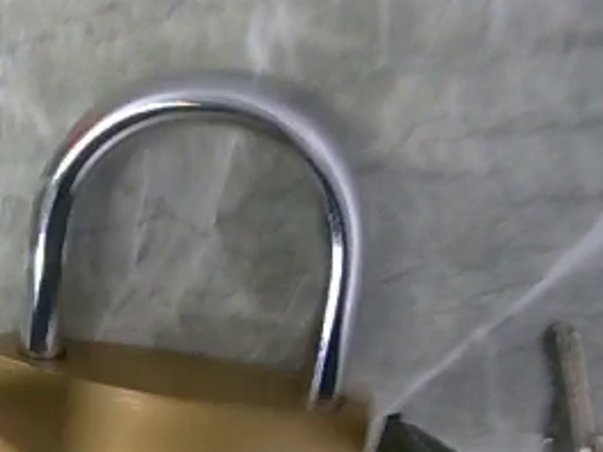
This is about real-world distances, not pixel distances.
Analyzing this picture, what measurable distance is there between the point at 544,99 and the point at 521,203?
1.7cm

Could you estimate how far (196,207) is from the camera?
154mm

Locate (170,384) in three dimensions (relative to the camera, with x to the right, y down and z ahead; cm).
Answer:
(-2.2, 2.7, 15.1)

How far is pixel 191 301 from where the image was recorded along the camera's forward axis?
0.16 m

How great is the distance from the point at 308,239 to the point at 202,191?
0.02 meters

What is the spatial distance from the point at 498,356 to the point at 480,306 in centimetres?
1.1

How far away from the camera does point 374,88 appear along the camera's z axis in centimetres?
15.1

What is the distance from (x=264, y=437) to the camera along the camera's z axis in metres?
0.15

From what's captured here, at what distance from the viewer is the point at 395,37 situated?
149mm

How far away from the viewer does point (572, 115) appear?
156 millimetres

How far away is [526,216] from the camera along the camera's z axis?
16.1cm

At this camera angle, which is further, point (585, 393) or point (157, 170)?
point (585, 393)

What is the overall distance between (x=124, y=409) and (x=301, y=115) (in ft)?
0.18

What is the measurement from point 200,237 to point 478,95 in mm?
51

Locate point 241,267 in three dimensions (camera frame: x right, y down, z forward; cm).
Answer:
(-1.1, 0.7, 15.8)

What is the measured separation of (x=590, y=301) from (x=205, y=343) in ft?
0.23

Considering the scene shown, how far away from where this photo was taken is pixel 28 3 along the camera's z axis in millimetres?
141

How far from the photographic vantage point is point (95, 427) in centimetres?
14.8

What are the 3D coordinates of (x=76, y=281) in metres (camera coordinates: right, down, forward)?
(-0.040, 0.010, 0.156)
